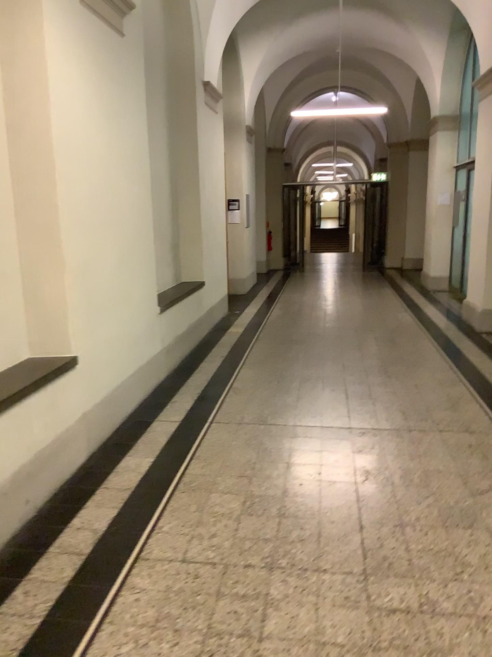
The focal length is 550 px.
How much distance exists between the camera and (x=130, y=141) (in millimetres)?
4285

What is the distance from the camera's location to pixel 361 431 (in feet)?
12.6

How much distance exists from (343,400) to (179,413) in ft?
4.37

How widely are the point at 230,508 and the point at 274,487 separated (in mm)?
322

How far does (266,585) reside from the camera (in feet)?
7.46

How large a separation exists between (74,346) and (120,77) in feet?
6.82

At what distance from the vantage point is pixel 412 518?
2732mm

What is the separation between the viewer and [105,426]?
3.85 metres

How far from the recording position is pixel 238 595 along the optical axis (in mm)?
2215

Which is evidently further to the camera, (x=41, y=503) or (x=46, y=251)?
(x=46, y=251)

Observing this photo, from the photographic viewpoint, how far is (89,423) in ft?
11.7

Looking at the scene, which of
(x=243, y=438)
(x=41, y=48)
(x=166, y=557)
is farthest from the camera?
(x=243, y=438)

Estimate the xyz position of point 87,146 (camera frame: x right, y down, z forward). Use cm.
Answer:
(-100, -110, 345)

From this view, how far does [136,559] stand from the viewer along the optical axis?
2453 mm

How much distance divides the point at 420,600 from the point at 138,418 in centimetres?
253

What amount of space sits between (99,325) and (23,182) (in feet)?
3.44

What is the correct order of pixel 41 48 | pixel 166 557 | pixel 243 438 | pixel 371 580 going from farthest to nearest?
pixel 243 438 → pixel 41 48 → pixel 166 557 → pixel 371 580

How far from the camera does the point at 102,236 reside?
371 cm

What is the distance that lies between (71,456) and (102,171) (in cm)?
187

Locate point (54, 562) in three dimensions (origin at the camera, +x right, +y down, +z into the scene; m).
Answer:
(-0.86, 1.08, 2.44)

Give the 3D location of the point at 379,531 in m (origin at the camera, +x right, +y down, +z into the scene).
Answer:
(0.65, 1.01, 2.63)

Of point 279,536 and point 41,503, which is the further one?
point 41,503
